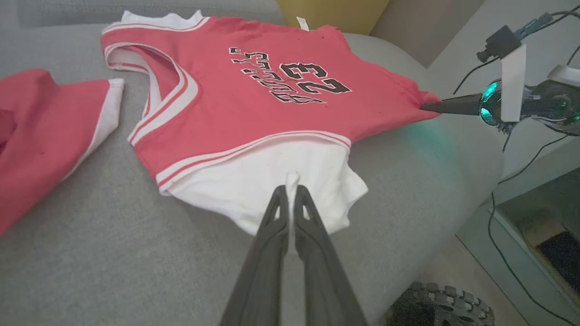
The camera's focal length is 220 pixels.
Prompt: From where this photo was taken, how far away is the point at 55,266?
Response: 13.8 centimeters

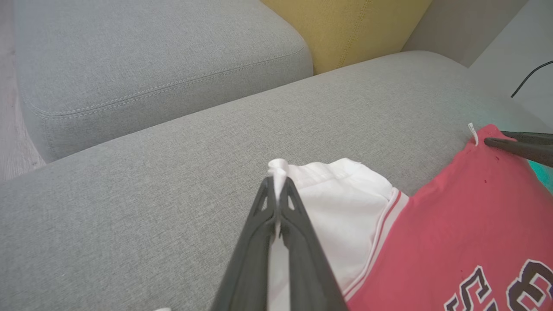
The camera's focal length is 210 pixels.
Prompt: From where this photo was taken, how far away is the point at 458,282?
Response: 17.8 centimeters

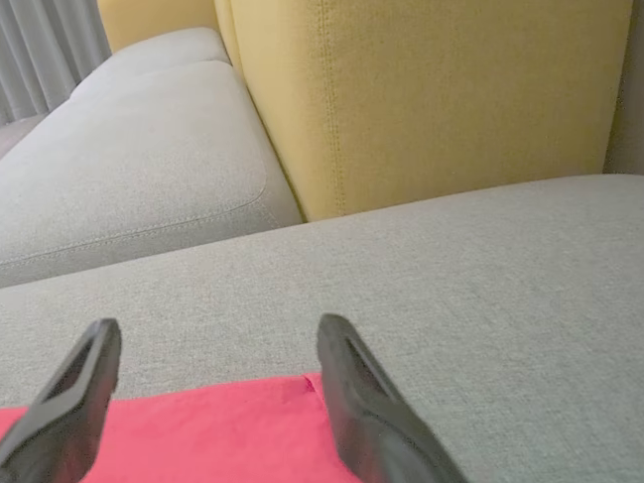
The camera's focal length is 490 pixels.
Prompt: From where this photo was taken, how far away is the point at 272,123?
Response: 79.7 centimeters

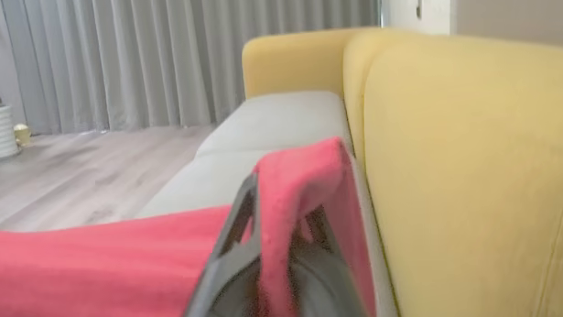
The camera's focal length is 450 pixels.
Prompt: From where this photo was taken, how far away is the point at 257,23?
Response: 346.9 centimeters

